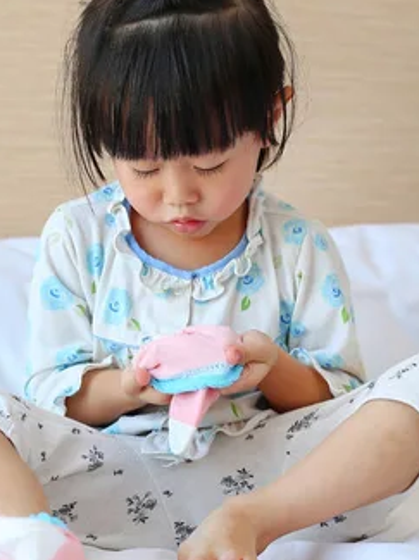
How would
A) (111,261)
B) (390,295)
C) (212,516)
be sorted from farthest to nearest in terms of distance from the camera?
(390,295) > (111,261) > (212,516)

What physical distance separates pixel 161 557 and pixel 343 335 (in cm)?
29

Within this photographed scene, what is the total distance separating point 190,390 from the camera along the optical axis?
1.15 metres

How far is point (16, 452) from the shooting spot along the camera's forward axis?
114 centimetres

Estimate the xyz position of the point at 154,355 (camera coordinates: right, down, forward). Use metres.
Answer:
(-0.05, 0.07, 1.15)

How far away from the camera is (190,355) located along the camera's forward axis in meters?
1.15

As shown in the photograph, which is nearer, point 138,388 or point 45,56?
point 138,388

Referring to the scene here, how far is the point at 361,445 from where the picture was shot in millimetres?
1123

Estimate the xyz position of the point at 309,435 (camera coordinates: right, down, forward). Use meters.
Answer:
(0.09, 0.14, 1.24)

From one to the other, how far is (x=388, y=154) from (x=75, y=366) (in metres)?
0.77

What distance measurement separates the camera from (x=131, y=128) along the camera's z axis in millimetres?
1164

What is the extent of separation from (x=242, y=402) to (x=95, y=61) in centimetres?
36

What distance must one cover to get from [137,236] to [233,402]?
0.63ft

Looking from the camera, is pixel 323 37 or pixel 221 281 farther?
pixel 323 37

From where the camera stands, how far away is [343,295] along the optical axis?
1.31 m

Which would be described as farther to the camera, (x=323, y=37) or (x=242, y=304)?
(x=323, y=37)

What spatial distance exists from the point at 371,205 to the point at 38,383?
2.46ft

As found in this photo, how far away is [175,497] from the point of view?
4.11 ft

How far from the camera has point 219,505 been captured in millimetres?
1247

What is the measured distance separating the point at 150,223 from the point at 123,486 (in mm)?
266

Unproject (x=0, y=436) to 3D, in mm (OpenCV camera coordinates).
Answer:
(-179, 134, 1138)

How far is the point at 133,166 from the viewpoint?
3.88 ft

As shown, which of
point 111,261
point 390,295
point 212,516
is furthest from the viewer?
point 390,295
